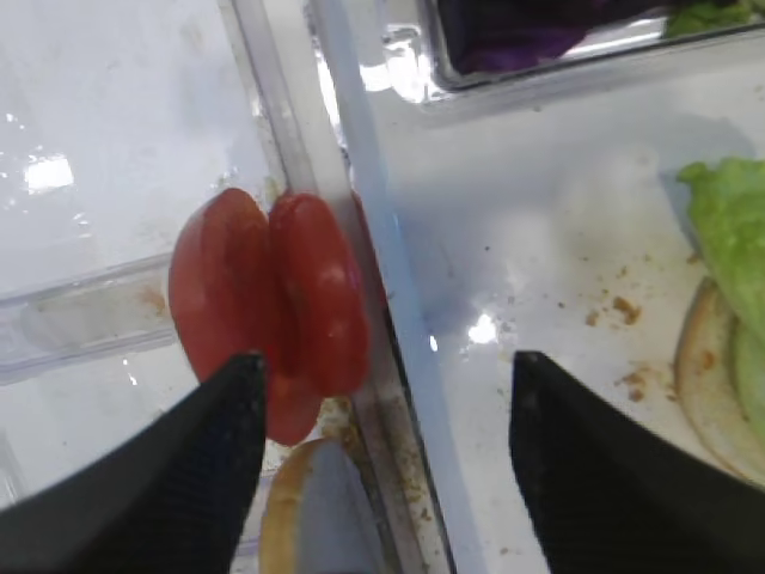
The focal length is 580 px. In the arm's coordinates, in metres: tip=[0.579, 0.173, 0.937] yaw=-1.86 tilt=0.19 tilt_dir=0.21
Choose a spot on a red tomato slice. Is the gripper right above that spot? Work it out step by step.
Red tomato slice: at (314, 260)
Going straight down, the gripper lands at: (410, 274)
Error right in the picture ≈ -0.023 m
Error up in the picture ≈ 0.019 m
Picture right, in the arm's axes = (cos(yaw), sin(yaw)) = (cos(-1.86), sin(-1.86)) = (-0.285, -0.958)
Picture up, in the arm's axes = (-sin(yaw), cos(yaw)) = (0.958, -0.285)
Move = error right × picture right + error up × picture up = -0.023 × (-0.285, -0.958) + 0.019 × (0.958, -0.285) = (0.025, 0.017) m
Target = tip + move = (0.579, 0.173) + (0.025, 0.017) = (0.604, 0.190) m
Distance to move = √(0.025² + 0.017²) = 0.030 m
Lined up (within 0.02 m)? 0.030 ≥ 0.02, so no
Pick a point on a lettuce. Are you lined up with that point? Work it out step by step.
Lettuce: at (726, 209)
Going straight down, the gripper lands at: (410, 274)
Error right in the picture ≈ 0.095 m
Error up in the picture ≈ 0.030 m
Picture right, in the arm's axes = (cos(yaw), sin(yaw)) = (cos(-1.86), sin(-1.86)) = (-0.285, -0.958)
Picture up, in the arm's axes = (-sin(yaw), cos(yaw)) = (0.958, -0.285)
Move = error right × picture right + error up × picture up = 0.095 × (-0.285, -0.958) + 0.030 × (0.958, -0.285) = (0.002, -0.100) m
Target = tip + move = (0.579, 0.173) + (0.002, -0.100) = (0.581, 0.073) m
Distance to move = √(0.002² + (-0.100)²) = 0.100 m
Lined up (within 0.02 m)? 0.100 ≥ 0.02, so no
